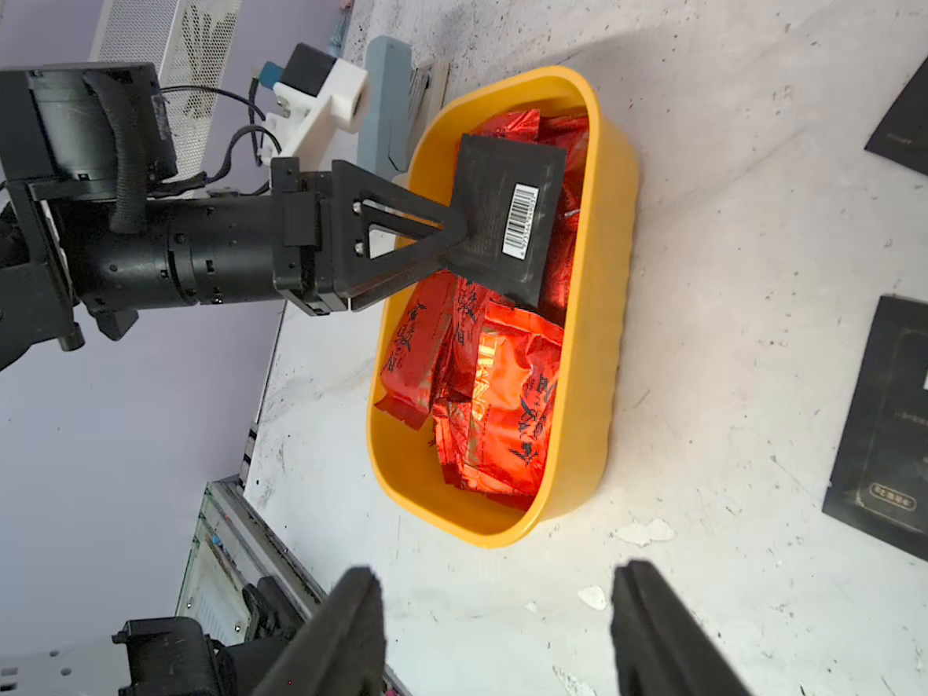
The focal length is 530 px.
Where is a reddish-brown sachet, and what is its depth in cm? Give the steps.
Position in the image: (510, 397)
Edges: (498, 493), (526, 312)
Span in the image = sqrt((526 - 498)^2 + (493 - 312)^2) = 183 px
True span: about 10.0 cm
Distance = focal length * true span / span in the image = 530 * 10.0 / 183 = 29.0 cm
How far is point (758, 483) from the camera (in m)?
0.242
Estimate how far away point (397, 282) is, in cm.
31.3
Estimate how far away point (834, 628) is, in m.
0.213
